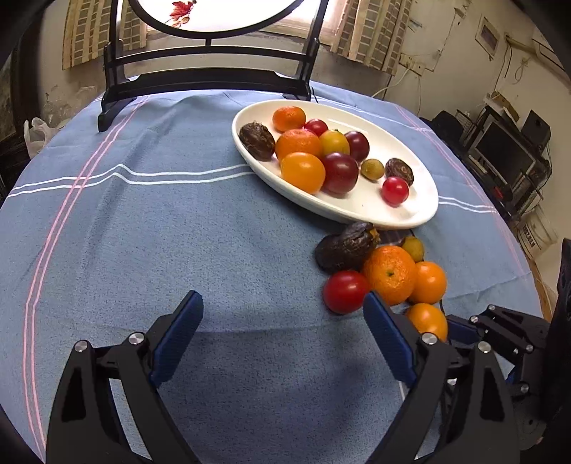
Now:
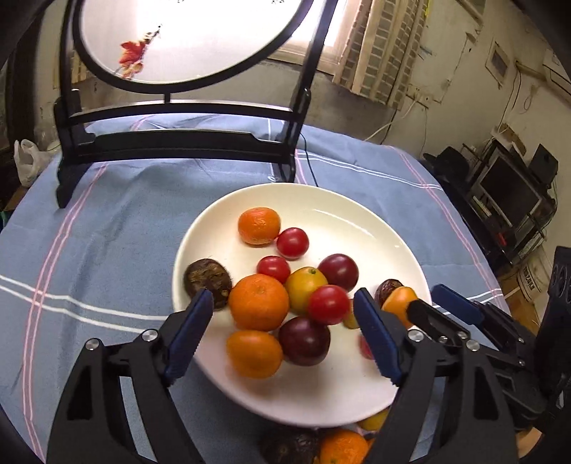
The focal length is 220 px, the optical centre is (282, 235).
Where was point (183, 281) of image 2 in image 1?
[238, 135]
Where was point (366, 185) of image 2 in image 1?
[367, 119]
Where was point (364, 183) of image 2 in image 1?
[364, 118]
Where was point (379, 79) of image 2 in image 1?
[372, 47]
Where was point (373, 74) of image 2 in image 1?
[367, 42]
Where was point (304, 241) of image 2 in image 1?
[324, 128]
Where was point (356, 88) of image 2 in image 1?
[352, 55]
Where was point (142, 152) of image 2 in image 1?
[181, 86]
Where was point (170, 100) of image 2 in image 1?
[211, 44]
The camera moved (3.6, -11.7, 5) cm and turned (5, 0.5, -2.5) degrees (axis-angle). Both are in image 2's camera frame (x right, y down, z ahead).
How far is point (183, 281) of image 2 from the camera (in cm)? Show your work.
In image 1: (238, 135)
Lens distortion: too large to triangulate
Estimated depth ≈ 15.0 cm
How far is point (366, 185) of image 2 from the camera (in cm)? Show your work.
In image 1: (367, 119)
Lens distortion: too large to triangulate
Estimated depth ≈ 38.0 cm
